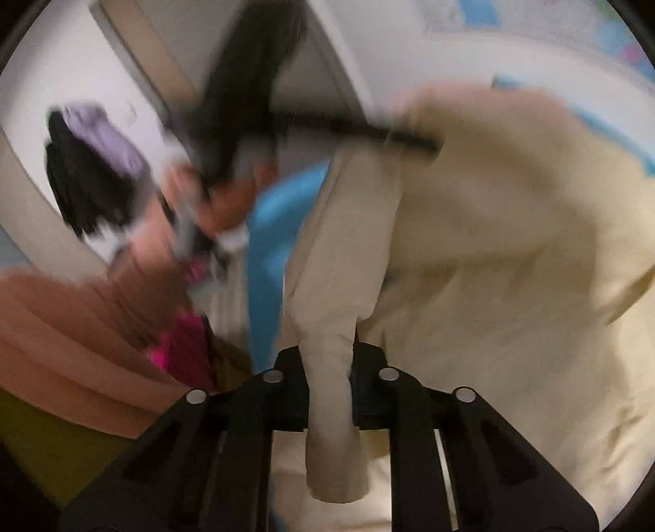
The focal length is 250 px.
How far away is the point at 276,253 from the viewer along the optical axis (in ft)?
0.88

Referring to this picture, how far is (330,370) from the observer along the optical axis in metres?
0.08

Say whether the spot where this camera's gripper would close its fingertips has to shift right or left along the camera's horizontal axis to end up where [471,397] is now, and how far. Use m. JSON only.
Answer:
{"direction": "right", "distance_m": 0.040}

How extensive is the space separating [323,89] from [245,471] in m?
1.39

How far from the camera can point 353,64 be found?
956 mm

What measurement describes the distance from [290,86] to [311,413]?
1334mm

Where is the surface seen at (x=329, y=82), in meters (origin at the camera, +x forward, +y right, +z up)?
(1.047, -0.003, 0.931)

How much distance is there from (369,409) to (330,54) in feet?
4.66

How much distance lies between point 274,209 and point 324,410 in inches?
11.49

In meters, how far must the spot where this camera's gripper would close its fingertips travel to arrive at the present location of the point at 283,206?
0.22

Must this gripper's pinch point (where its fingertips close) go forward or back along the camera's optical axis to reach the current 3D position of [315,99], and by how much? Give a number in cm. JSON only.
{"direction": "forward", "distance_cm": 96.0}

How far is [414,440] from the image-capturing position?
1.75 inches

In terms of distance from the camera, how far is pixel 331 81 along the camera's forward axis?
1.05 meters

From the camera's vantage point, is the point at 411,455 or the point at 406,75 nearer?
the point at 411,455

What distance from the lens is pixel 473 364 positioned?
0.12m

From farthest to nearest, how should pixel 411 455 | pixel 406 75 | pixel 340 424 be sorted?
pixel 406 75, pixel 340 424, pixel 411 455

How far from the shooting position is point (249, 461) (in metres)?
0.04

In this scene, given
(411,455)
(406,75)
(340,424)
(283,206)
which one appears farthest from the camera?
(406,75)

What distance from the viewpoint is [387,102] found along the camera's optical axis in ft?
3.09

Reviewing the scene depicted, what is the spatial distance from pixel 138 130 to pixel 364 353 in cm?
160.5

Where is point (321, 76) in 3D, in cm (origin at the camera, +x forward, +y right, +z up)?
(101.8, -4.4, 94.6)

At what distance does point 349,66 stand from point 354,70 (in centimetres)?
4.1

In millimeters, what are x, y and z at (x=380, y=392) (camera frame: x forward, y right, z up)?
(68, 15, -39)

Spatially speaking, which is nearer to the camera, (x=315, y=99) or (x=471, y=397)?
(x=471, y=397)

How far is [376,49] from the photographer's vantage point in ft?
2.22

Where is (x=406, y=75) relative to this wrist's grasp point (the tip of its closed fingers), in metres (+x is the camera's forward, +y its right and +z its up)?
(0.521, 0.256, 0.675)
